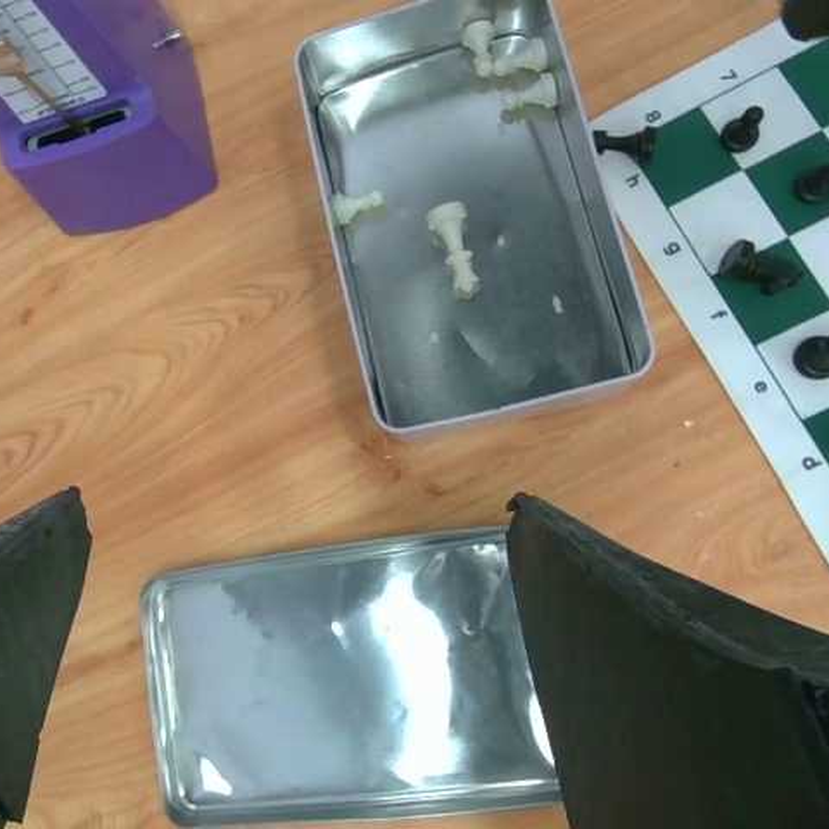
> How far is the silver tin near x=342, y=700 from the end effector fingertips?
22.8 centimetres
> How much reach is still needed along the approach axis to get level with the white pawn near x=475, y=38?
27.4 centimetres
> Please report the left/right offset of the white pawn near x=475, y=38 from the gripper.
8.0 centimetres right
> The gripper must shift which way to line up with the black pawn near x=821, y=354, left or right?
right
> How far in front of the tool tip does the black pawn near x=821, y=354 sit along the gripper's axis, ignoring sideways offset?
14.0 centimetres
